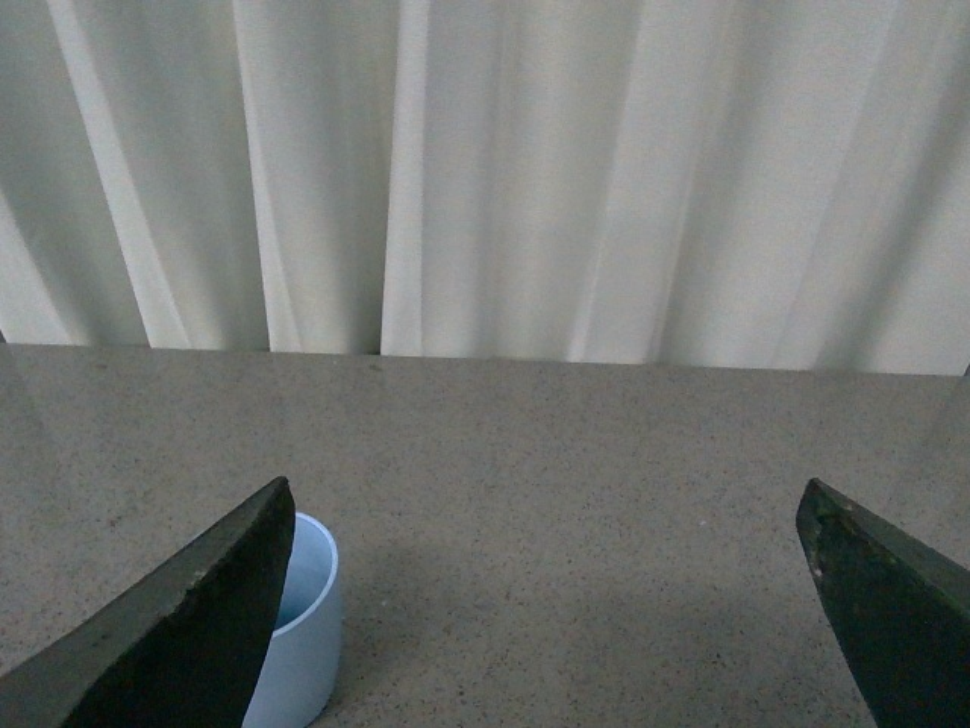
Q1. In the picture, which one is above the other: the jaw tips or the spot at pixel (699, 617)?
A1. the jaw tips

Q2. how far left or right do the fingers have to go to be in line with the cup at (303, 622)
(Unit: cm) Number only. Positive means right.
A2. -8.9

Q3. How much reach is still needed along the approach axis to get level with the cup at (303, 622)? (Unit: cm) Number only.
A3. 10.0

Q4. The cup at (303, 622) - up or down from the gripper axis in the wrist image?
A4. down

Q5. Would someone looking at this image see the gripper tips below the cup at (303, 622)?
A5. no

